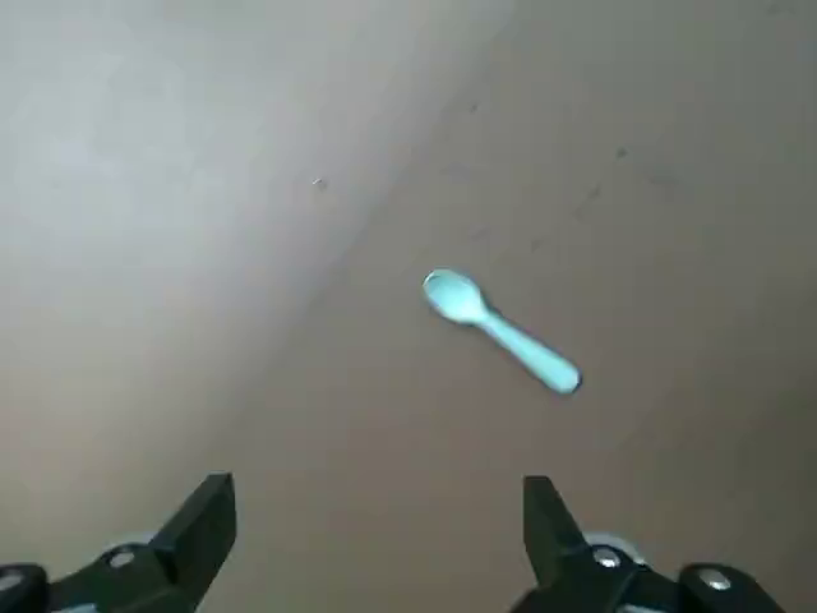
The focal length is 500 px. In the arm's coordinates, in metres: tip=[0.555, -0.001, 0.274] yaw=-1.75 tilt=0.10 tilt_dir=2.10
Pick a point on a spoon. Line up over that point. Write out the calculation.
Spoon: pixel (499, 331)
Going straight down, the gripper lands at: (425, 314)
Offset right in the picture ≈ 0.063 m
Offset up in the picture ≈ -0.014 m
Picture right, in the arm's axes = (cos(yaw), sin(yaw)) = (cos(-1.75), sin(-1.75)) = (-0.178, -0.984)
Picture up, in the arm's axes = (-sin(yaw), cos(yaw)) = (0.984, -0.178)
Move = offset right × picture right + offset up × picture up = 0.063 × (-0.178, -0.984) + (-0.014) × (0.984, -0.178) = (-0.025, -0.059) m
Target = tip + move = (0.555, -0.001) + (-0.025, -0.059) = (0.530, -0.060) m
Length of the move = √((-0.025)² + (-0.059)²) = 0.064 m
Already lined up (within 0.02 m)? 0.064 ≥ 0.02, so no
